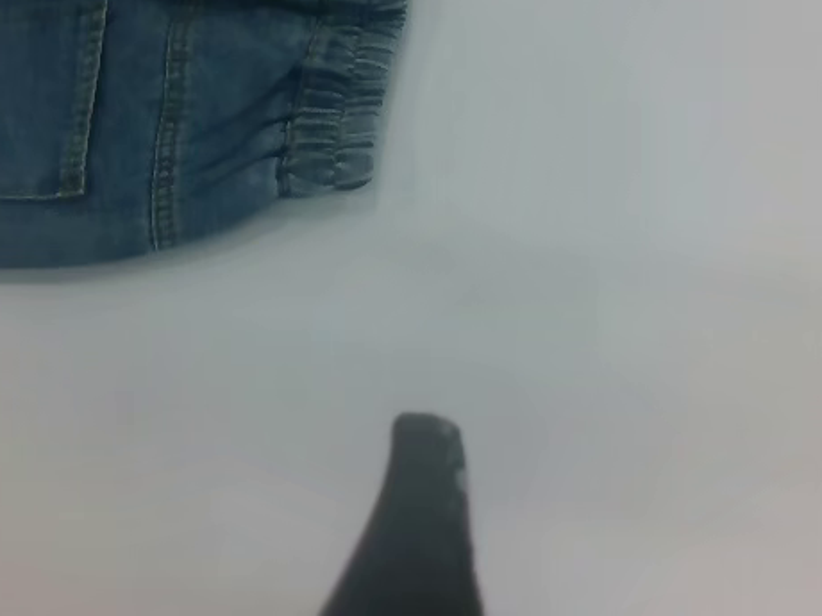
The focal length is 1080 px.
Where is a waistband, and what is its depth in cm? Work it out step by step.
Pixel: (354, 27)
Edge pixels: (322, 19), (399, 36)
Size in the image = √((399 - 322)² + (36 - 19)²) = 79 px
Real size ≈ 3.6 cm
Depth = focal length · real size / size in the image = 1080 · 3.6 / 79 = 49.2 cm
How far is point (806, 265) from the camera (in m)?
0.45
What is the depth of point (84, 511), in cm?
39.6
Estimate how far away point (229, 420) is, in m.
0.41
